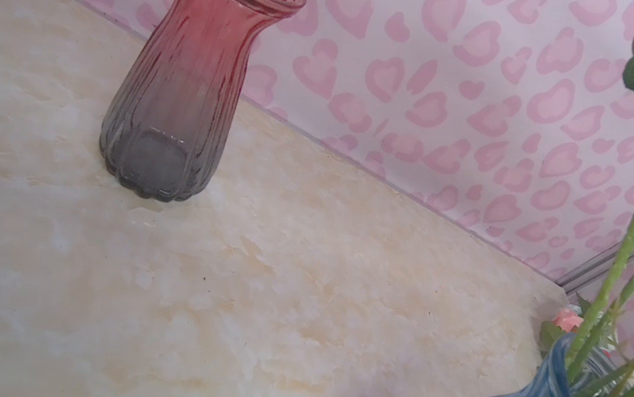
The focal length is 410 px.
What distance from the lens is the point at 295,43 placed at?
1.859 feet

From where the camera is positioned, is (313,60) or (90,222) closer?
(90,222)

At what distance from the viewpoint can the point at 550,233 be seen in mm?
788

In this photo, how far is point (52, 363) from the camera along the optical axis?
28.5 cm

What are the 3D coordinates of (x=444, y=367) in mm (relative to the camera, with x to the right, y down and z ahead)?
(162, 201, 489)

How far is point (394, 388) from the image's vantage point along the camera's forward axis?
0.427 meters

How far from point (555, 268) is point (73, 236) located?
0.903 meters

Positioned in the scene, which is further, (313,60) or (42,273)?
(313,60)

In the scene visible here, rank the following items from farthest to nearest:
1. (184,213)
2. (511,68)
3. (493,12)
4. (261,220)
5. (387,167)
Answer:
(387,167) → (511,68) → (493,12) → (261,220) → (184,213)

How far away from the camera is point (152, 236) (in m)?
0.380

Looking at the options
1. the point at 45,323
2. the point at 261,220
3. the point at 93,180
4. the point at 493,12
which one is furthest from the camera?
the point at 493,12

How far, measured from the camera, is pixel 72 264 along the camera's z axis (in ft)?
1.083

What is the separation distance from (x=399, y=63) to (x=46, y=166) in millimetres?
431

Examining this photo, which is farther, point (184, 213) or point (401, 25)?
point (401, 25)

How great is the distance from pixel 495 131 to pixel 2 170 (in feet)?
2.028

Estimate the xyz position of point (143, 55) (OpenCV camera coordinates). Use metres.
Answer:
(-0.134, -0.104, 0.343)

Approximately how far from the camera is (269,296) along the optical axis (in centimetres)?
41.1

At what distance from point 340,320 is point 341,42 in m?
0.344

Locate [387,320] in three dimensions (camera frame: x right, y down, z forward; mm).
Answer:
(88, 140, 483)

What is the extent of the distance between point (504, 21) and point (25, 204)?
1.845 feet

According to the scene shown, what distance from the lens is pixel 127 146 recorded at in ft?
1.212

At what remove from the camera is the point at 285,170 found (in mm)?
543

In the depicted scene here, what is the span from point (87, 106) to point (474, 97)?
49.8 centimetres
